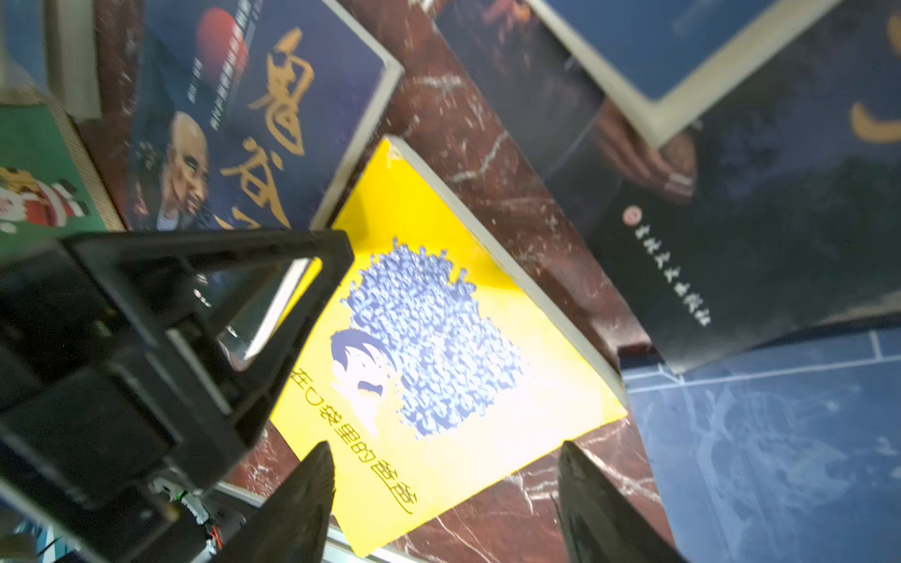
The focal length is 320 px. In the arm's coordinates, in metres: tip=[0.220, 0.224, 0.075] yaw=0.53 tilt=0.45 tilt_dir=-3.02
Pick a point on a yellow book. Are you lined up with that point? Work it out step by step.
Yellow book: pixel (439, 341)
Where the gripper would land: (494, 362)
Error right in the picture ≈ -0.027 m
Error up in the picture ≈ 0.004 m
Picture right, in the arm's axes = (cos(yaw), sin(yaw)) = (cos(0.53), sin(0.53)) = (0.863, 0.506)
Picture up, in the arm's axes = (-sin(yaw), cos(yaw)) = (-0.506, 0.863)
Move = error right × picture right + error up × picture up = -0.027 × (0.863, 0.506) + 0.004 × (-0.506, 0.863) = (-0.025, -0.010) m
New position = tip + move = (0.220, 0.224) + (-0.025, -0.010) = (0.195, 0.214) m
Length of the move = √((-0.025)² + (-0.010)²) = 0.027 m
Lined up (within 0.02 m)? 0.027 ≥ 0.02, so no
